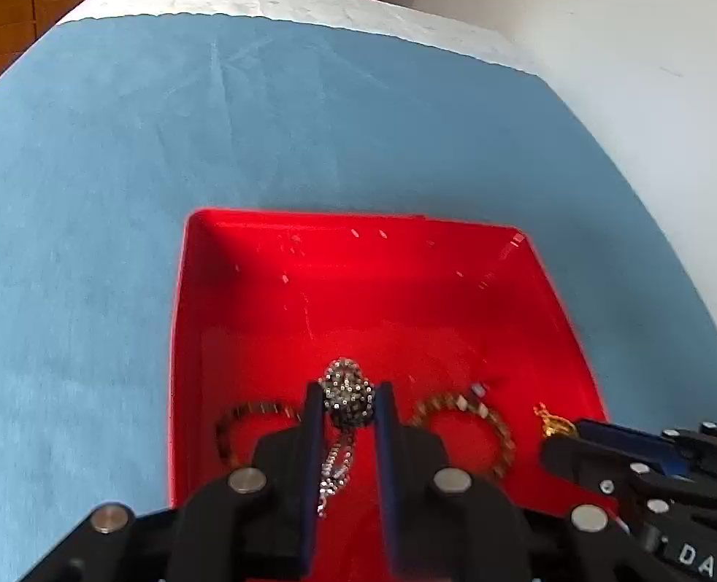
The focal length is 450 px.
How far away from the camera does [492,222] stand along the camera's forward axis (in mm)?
443

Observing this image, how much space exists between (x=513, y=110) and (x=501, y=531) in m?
0.721

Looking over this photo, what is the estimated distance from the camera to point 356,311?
0.332 meters

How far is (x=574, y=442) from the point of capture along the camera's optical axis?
154 millimetres

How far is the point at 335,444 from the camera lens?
0.413 feet

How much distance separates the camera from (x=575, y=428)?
0.578ft

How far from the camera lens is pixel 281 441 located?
0.094 metres

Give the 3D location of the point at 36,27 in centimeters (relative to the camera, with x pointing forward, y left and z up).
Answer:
(134.4, 141.7, 117.4)

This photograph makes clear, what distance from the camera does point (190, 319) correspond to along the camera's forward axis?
9.76 inches

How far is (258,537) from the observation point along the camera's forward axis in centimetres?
6.8

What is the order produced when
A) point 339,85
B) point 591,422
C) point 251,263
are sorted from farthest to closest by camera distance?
point 339,85 → point 251,263 → point 591,422

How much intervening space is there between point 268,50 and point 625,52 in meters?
0.654

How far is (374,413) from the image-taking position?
11.1 centimetres

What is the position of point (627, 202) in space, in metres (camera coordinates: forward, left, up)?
(0.582, -0.407, 0.133)

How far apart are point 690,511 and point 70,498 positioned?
288 mm

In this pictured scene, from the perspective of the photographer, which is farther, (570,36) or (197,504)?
(570,36)

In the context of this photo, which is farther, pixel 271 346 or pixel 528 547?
pixel 271 346

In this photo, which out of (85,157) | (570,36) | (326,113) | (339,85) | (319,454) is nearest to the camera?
(319,454)

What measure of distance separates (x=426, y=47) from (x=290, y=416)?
74.1 cm

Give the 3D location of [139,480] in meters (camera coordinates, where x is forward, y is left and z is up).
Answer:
(0.219, 0.125, -0.109)

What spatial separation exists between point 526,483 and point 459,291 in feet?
0.540

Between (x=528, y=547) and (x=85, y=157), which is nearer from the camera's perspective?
(x=528, y=547)

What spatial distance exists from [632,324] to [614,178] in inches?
12.77
